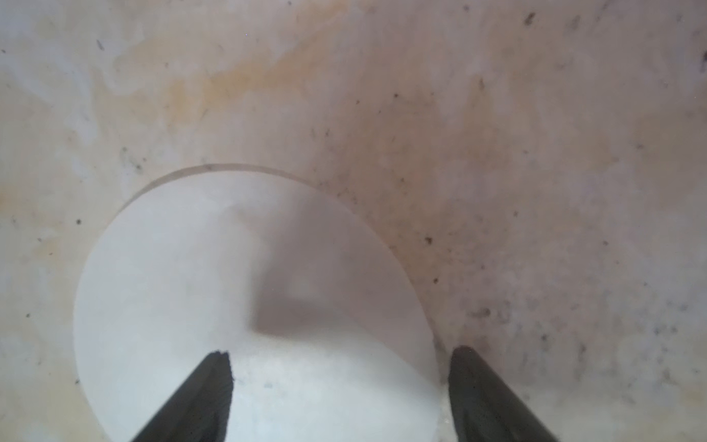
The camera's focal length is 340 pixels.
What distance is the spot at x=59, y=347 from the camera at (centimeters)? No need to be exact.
13 centimeters
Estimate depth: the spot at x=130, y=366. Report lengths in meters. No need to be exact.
0.12 meters
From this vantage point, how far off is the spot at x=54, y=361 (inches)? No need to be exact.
5 inches
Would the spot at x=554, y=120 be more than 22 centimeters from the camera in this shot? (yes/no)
No
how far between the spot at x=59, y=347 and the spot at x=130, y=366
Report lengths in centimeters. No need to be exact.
3 centimeters
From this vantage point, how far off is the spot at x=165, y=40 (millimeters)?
96 millimeters
